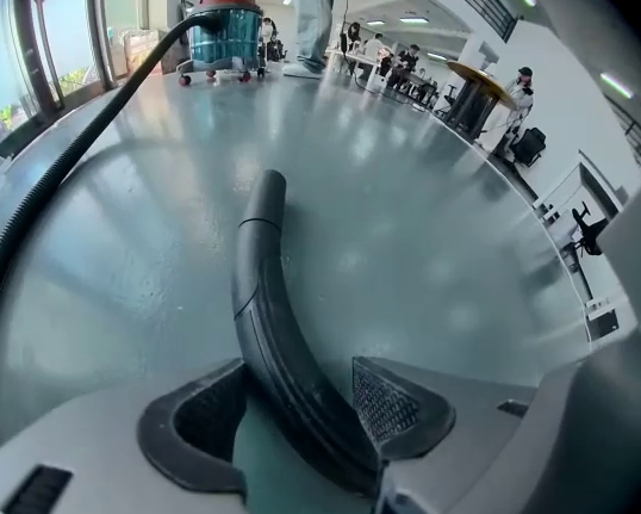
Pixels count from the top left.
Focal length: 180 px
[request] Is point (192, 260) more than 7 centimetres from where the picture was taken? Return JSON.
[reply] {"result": true}
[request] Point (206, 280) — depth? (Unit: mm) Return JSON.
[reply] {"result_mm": 152}
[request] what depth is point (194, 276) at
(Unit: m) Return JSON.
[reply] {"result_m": 0.151}
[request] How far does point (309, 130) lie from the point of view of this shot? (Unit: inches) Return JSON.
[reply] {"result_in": 14.7}
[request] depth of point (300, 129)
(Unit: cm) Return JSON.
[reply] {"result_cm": 36.8}
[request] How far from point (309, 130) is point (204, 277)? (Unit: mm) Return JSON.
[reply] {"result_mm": 392}
